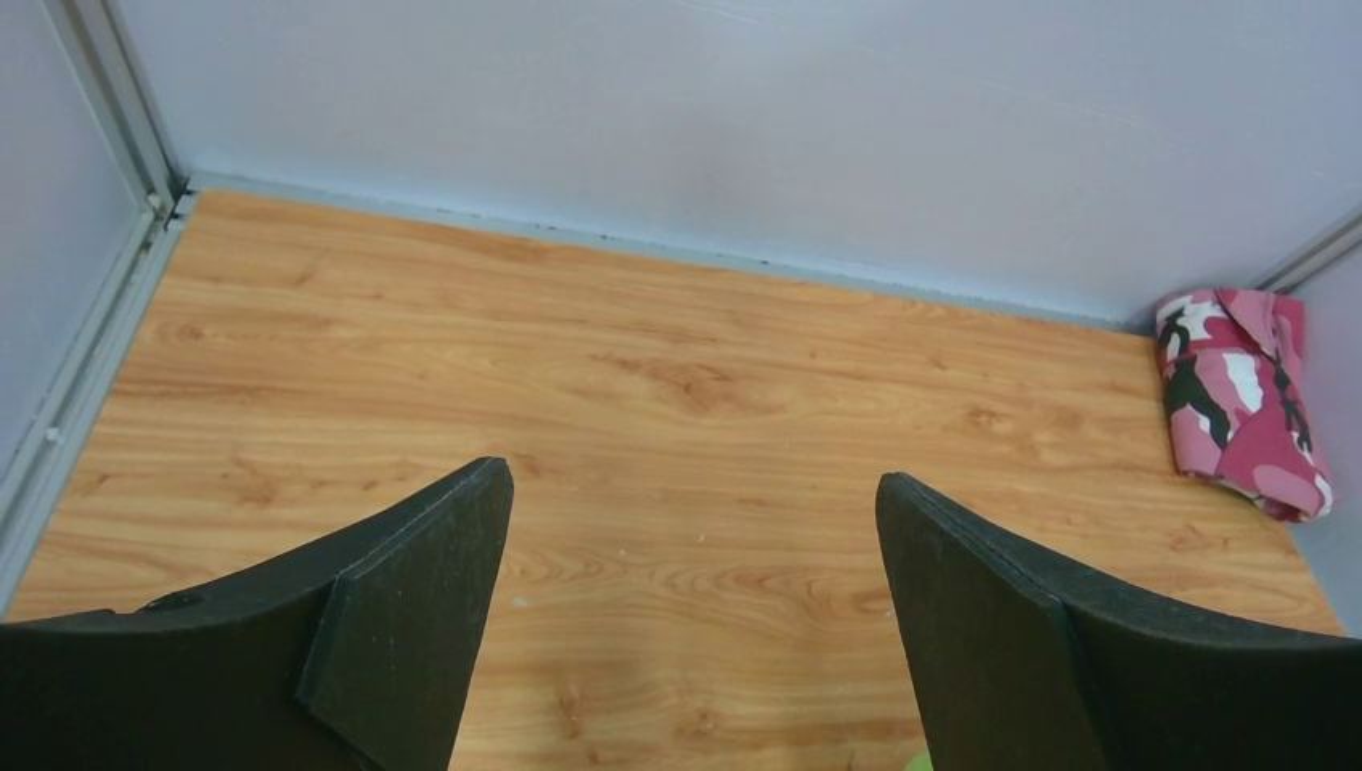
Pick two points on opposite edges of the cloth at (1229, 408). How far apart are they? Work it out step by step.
True span ≈ 15.5 cm
Endpoints: (1168, 418), (1300, 398)
Apparent span = sqrt((1300 - 1168)^2 + (418 - 398)^2) = 134 px
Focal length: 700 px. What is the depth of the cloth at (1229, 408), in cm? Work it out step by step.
Depth = focal length * true span / apparent span = 700 * 15.5 / 134 = 81.0 cm
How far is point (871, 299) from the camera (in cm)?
75.5
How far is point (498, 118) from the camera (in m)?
0.587
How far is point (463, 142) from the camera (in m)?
0.605
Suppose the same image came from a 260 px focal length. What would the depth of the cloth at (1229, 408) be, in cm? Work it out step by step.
Depth = focal length * true span / apparent span = 260 * 15.5 / 134 = 30.1 cm
